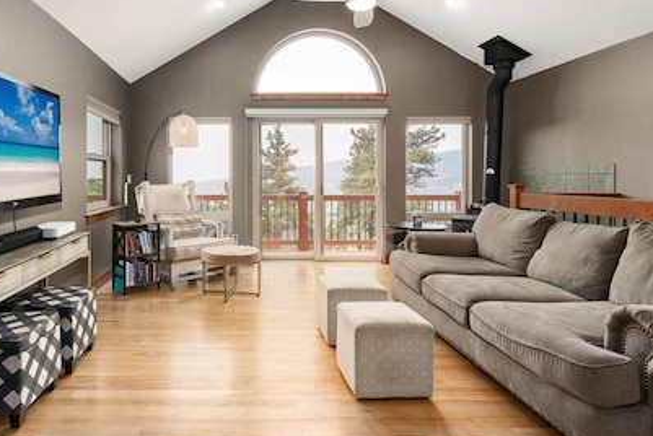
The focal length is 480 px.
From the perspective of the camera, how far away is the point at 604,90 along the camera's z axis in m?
4.95

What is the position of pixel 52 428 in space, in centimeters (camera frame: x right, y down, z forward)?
(-125, 96, 214)

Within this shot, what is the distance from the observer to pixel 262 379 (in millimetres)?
2767

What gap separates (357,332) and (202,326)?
1522 mm

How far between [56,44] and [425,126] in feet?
15.0

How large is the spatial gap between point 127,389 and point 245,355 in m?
0.77

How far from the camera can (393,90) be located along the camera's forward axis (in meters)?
6.33

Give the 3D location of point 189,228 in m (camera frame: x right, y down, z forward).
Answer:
(-1.48, 0.11, 5.03)

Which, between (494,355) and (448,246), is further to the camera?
(448,246)

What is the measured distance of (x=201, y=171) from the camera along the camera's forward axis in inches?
242

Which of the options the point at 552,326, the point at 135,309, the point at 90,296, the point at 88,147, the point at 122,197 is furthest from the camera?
the point at 122,197

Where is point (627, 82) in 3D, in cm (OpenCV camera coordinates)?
(268, -125, 469)

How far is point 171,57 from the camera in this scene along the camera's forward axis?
5815 millimetres

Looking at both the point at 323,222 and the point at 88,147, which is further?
the point at 323,222

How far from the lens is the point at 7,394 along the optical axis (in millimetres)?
2042

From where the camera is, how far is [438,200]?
665 centimetres

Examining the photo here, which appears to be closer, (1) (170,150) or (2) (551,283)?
(2) (551,283)

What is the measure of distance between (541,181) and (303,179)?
9.13ft

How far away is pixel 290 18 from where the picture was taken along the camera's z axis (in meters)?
6.03

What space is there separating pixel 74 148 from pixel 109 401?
2.42 meters

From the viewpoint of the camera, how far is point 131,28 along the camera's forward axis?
4.29m

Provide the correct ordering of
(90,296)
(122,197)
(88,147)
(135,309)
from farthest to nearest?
(122,197) > (88,147) > (135,309) > (90,296)

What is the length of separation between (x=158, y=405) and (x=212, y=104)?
4.34 metres
